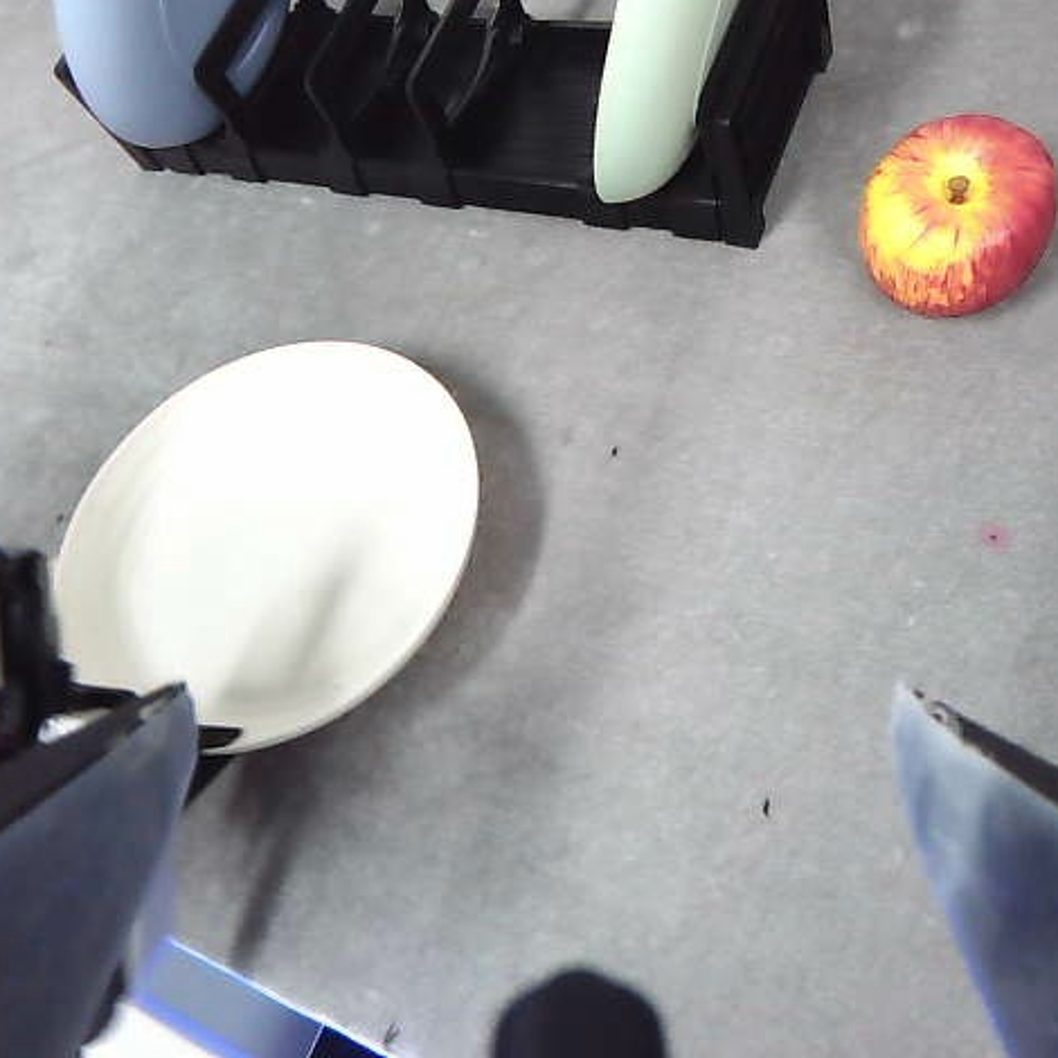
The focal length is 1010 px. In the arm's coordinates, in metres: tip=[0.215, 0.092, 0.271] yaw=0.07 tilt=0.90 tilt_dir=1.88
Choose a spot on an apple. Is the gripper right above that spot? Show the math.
Apple: at (962, 214)
Where the gripper would land: (773, 931)
Error right in the picture ≈ 0.097 m
Error up in the picture ≈ 0.234 m
Picture right, in the arm's axes = (cos(yaw), sin(yaw)) = (cos(0.07), sin(0.07)) = (0.998, 0.070)
Picture up, in the arm's axes = (-sin(yaw), cos(yaw)) = (-0.070, 0.998)
Move = error right × picture right + error up × picture up = 0.097 × (0.998, 0.070) + 0.234 × (-0.070, 0.998) = (0.080, 0.240) m
Goal = tip + move = (0.215, 0.092) + (0.080, 0.240) = (0.295, 0.332) m
Length of the move = √(0.080² + 0.240²) = 0.253 m
Lined up (within 0.02 m)? 0.253 ≥ 0.02, so no
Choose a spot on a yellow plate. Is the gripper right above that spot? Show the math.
Yellow plate: at (266, 530)
Where the gripper would land: (773, 931)
Error right in the picture ≈ -0.223 m
Error up in the picture ≈ 0.183 m
Picture right, in the arm's axes = (cos(yaw), sin(yaw)) = (cos(0.07), sin(0.07)) = (0.998, 0.070)
Picture up, in the arm's axes = (-sin(yaw), cos(yaw)) = (-0.070, 0.998)
Move = error right × picture right + error up × picture up = -0.223 × (0.998, 0.070) + 0.183 × (-0.070, 0.998) = (-0.235, 0.167) m
Goal = tip + move = (0.215, 0.092) + (-0.235, 0.167) = (-0.020, 0.259) m
Length of the move = √((-0.235)² + 0.167²) = 0.288 m
Lined up (within 0.02 m)? 0.288 ≥ 0.02, so no
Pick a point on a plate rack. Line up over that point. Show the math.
Plate rack: at (525, 149)
Where the gripper would land: (773, 931)
Error right in the picture ≈ -0.091 m
Error up in the picture ≈ 0.376 m
Picture right, in the arm's axes = (cos(yaw), sin(yaw)) = (cos(0.07), sin(0.07)) = (0.998, 0.070)
Picture up, in the arm's axes = (-sin(yaw), cos(yaw)) = (-0.070, 0.998)
Move = error right × picture right + error up × picture up = -0.091 × (0.998, 0.070) + 0.376 × (-0.070, 0.998) = (-0.117, 0.369) m
Goal = tip + move = (0.215, 0.092) + (-0.117, 0.369) = (0.098, 0.461) m
Length of the move = √((-0.117)² + 0.369²) = 0.387 m
Lined up to begin with (within 0.02 m)? 0.387 ≥ 0.02, so no
